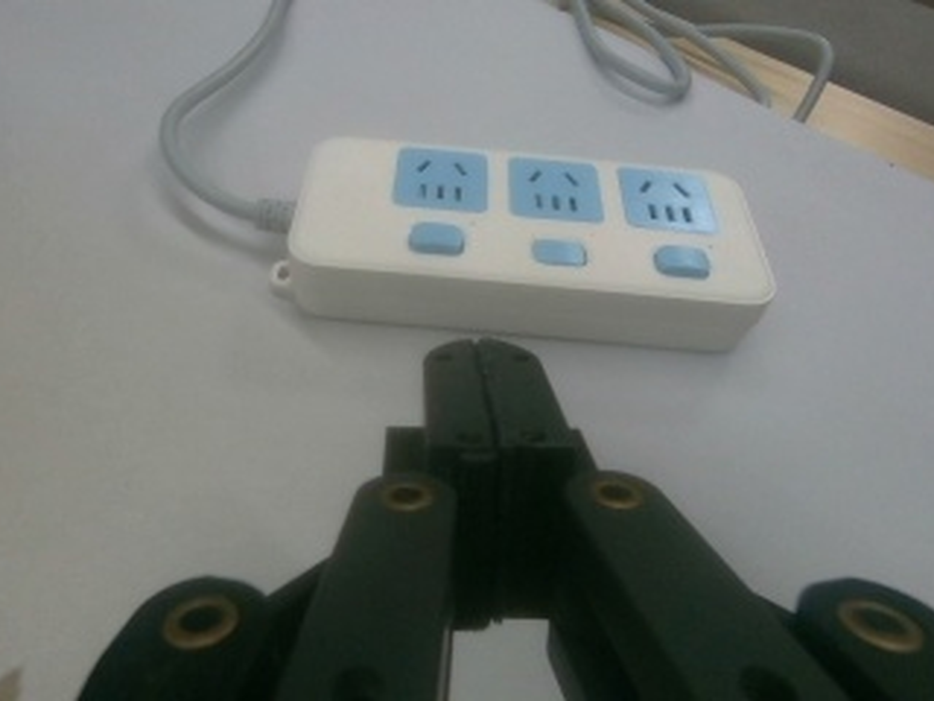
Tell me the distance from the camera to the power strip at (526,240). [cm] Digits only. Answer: 21.8
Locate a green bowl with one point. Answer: green bowl not visible
